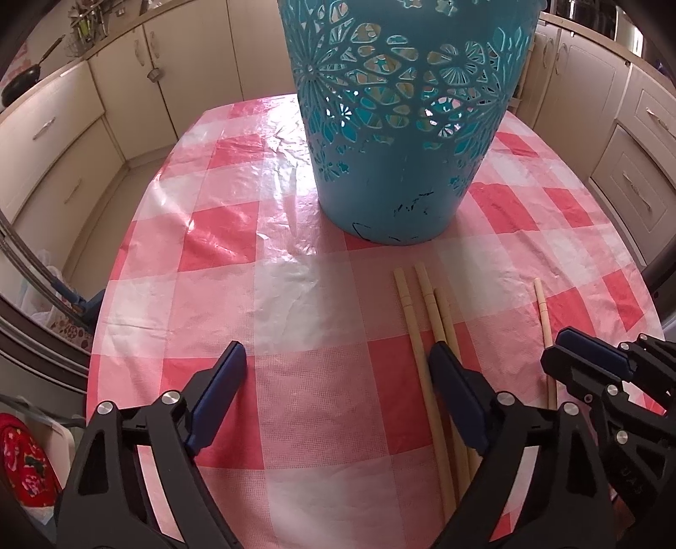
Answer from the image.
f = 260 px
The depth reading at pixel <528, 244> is 15.5 cm.
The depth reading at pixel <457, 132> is 8.7 cm.
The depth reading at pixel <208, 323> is 12.7 cm.
